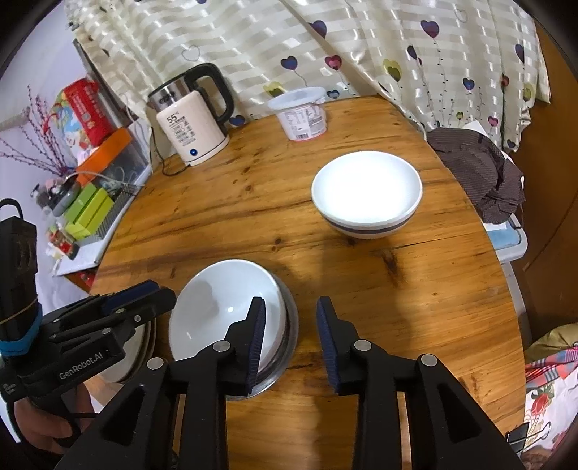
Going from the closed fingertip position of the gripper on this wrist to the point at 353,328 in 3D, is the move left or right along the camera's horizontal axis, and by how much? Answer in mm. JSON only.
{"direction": "right", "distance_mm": 29}

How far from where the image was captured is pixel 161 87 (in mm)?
355

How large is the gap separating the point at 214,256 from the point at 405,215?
24.3 centimetres

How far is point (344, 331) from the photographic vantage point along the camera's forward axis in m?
0.091

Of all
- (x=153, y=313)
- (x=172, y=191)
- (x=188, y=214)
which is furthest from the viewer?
(x=172, y=191)

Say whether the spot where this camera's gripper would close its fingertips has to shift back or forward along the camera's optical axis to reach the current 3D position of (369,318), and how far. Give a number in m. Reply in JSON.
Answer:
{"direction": "forward", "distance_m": 0.059}

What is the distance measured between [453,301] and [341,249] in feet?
0.442

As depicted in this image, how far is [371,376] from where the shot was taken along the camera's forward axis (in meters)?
0.060

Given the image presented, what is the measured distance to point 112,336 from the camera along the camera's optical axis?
0.089 m

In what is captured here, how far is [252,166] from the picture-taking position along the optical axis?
413 millimetres

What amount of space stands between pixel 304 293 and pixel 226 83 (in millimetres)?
562

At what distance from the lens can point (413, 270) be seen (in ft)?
0.650

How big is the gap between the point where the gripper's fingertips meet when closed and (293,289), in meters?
0.102

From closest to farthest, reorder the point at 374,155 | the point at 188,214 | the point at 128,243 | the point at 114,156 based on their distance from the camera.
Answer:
the point at 374,155
the point at 188,214
the point at 128,243
the point at 114,156

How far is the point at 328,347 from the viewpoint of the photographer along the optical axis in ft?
0.288

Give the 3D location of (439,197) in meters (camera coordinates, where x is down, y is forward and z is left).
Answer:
(-0.061, 0.235, -0.195)

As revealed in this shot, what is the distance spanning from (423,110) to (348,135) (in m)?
0.376

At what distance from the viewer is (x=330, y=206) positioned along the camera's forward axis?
0.720 feet

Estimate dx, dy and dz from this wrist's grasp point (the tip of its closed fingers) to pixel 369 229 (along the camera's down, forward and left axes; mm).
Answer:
(-50, 51, -68)

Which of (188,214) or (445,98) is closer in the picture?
(188,214)

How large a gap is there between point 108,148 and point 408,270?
901mm

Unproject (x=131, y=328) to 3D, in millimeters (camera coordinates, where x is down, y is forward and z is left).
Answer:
(55, 114, 105)

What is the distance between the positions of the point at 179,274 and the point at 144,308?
182mm

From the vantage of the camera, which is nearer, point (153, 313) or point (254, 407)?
point (153, 313)

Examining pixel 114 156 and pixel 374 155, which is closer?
pixel 374 155

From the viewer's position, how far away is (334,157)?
34.9cm

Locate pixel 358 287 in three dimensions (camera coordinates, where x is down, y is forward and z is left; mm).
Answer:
(42, 209, -70)
